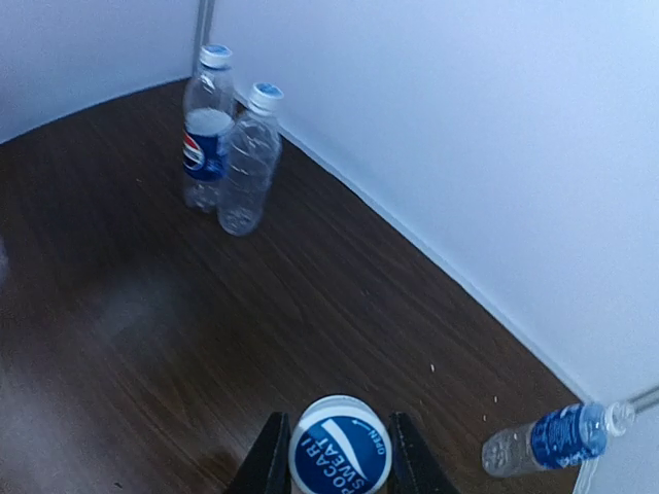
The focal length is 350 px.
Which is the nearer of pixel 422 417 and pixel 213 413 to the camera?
pixel 213 413

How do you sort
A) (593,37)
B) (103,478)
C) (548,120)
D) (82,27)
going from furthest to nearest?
(82,27), (548,120), (593,37), (103,478)

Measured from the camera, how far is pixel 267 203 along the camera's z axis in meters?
0.53

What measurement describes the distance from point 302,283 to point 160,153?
0.33 metres

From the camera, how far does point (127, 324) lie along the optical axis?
0.35m

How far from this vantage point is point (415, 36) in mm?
434

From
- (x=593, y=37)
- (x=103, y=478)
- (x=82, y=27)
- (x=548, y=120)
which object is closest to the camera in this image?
(x=103, y=478)

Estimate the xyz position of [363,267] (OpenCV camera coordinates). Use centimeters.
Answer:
(4.3, 3.2, 51.0)

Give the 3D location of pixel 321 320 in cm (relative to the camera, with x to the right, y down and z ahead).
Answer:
(-1.6, 9.5, 43.5)

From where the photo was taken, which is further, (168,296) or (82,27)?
(82,27)

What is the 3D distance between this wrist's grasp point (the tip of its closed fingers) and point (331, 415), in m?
0.009

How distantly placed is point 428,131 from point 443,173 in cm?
6.9

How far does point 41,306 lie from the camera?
12.50 inches

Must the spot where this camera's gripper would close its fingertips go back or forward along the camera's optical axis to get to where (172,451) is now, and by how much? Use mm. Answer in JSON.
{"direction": "forward", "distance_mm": 192}

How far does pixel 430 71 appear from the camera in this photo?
17.68 inches

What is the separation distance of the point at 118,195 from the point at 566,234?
65.9 cm

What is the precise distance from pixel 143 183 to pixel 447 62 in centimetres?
48.4

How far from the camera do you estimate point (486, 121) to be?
1.421ft

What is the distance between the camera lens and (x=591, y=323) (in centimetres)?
44.5

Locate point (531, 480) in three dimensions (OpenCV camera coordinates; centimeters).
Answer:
(27.6, 32.9, 35.7)

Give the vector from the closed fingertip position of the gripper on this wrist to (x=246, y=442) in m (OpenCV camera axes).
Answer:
(-0.093, 0.149, 0.223)

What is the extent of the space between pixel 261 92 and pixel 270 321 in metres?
0.26

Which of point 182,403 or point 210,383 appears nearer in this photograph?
point 182,403

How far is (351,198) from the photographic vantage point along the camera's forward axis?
597 mm

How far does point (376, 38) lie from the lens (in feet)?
1.55

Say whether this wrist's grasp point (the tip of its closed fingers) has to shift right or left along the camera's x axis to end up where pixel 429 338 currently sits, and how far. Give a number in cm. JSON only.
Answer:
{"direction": "right", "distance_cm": 13.2}

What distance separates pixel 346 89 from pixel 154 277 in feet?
1.39
